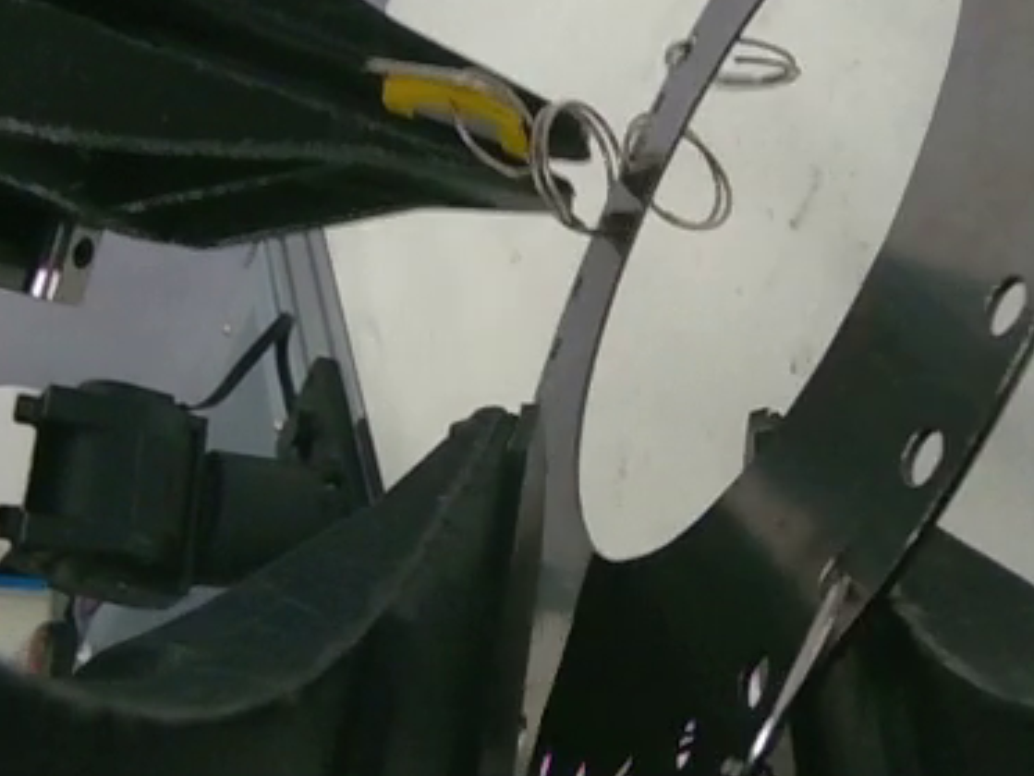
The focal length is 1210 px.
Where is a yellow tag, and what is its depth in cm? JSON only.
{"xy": [425, 98], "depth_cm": 19.0}
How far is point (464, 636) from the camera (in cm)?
11.0
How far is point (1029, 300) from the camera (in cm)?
8.9
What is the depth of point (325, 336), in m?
0.668
